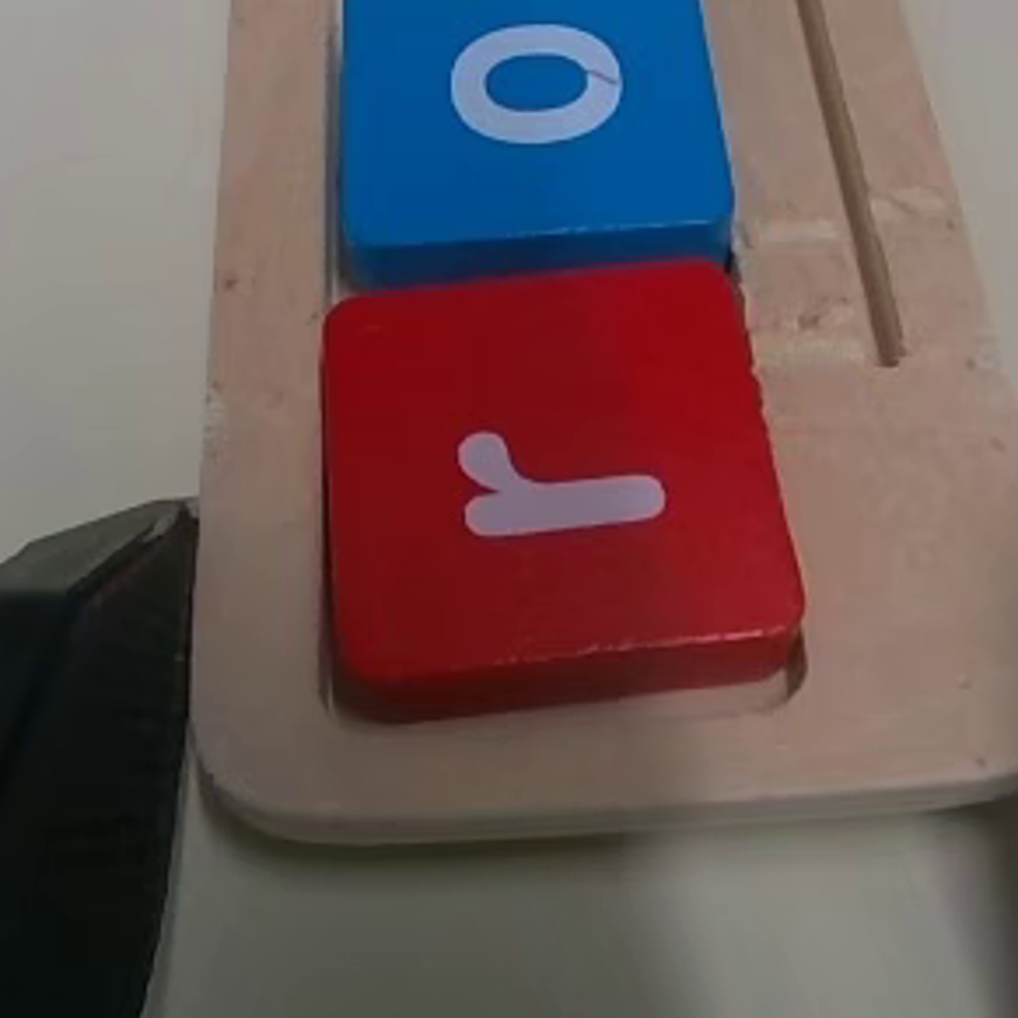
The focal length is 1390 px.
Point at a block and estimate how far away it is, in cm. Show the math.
Pixel: (533, 127)
Endpoints: (340, 132), (714, 104)
Apparent span = √((714 - 340)² + (132 - 104)²) = 375 px
Actual span ≈ 3.1 cm
Distance = focal length × actual span / apparent span = 1390 × 3.1 / 375 = 11.5 cm
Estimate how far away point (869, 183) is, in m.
0.114
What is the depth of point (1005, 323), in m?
0.114
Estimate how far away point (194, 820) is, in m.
0.094
